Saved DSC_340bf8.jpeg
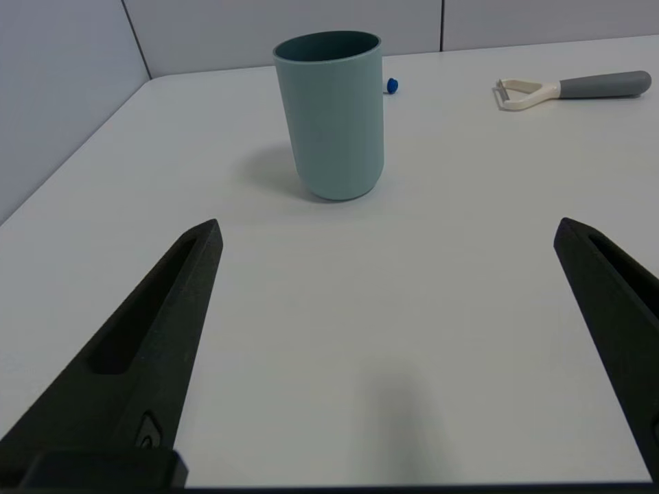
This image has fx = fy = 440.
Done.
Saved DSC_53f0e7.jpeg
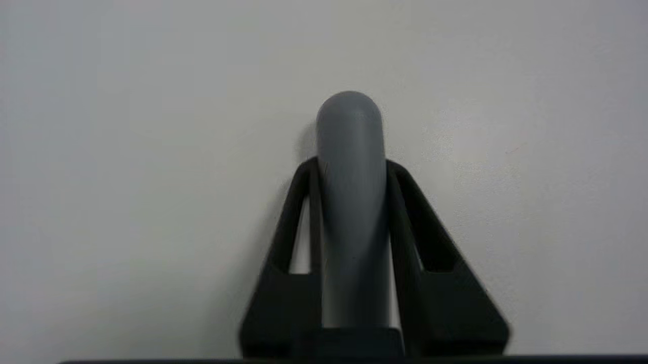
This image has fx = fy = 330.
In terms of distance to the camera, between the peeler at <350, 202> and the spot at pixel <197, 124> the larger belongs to the spot at pixel <197, 124>.
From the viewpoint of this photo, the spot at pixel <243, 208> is 0.125m away.
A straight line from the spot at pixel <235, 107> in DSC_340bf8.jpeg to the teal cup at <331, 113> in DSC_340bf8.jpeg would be 0.268m long.
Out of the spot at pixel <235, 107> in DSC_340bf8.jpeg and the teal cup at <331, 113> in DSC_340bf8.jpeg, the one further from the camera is the spot at pixel <235, 107> in DSC_340bf8.jpeg.
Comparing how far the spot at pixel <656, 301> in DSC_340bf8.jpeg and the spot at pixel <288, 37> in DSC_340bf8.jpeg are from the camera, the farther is the spot at pixel <288, 37> in DSC_340bf8.jpeg.
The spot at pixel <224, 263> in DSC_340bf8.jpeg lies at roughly 0.300m from the camera.
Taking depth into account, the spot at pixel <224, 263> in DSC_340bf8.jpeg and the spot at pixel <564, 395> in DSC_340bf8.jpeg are 0.214m apart.
